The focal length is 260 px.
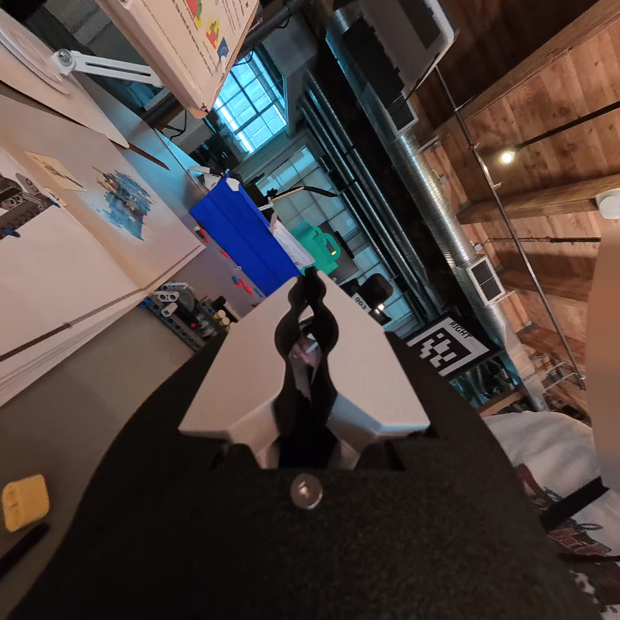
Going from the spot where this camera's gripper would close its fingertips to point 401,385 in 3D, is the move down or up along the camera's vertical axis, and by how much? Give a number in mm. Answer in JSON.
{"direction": "down", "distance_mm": 36}

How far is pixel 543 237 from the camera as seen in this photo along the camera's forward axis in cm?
332.4

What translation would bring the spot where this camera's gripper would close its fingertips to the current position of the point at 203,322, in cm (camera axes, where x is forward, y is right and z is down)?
(9.8, -10.2, 2.6)

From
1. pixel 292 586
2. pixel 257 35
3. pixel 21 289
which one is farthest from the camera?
pixel 257 35

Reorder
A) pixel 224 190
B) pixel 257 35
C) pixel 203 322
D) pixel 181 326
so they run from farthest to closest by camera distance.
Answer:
pixel 257 35, pixel 224 190, pixel 203 322, pixel 181 326

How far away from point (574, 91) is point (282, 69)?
13.539 ft

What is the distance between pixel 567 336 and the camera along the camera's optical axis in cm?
394.3

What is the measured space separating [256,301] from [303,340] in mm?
213

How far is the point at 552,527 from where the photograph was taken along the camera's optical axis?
0.291 meters

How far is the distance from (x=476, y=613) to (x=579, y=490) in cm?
42.4

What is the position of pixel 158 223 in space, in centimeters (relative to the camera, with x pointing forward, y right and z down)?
(33.7, -19.7, -11.2)

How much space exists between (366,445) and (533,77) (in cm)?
367.2

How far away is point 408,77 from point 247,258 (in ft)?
2.288

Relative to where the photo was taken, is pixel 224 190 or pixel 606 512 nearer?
pixel 606 512

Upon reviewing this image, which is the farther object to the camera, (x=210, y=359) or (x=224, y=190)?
(x=224, y=190)

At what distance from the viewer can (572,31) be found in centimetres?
169.6

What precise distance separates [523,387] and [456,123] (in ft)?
13.889

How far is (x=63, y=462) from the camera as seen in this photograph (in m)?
0.111

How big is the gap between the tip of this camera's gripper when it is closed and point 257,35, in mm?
826

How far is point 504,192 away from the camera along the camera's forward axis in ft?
11.190

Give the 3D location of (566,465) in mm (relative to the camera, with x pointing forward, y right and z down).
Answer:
(349, 344, 208)

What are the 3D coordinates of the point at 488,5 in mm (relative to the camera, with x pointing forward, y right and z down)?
(2325, 1592, -2723)

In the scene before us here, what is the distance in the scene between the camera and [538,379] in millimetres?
4178

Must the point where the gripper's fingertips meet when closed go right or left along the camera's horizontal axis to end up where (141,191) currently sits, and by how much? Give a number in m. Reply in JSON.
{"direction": "left", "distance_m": 0.230}

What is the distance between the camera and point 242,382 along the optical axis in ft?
0.252

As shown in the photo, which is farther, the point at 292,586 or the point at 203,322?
the point at 203,322

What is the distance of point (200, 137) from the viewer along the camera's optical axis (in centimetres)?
455.0
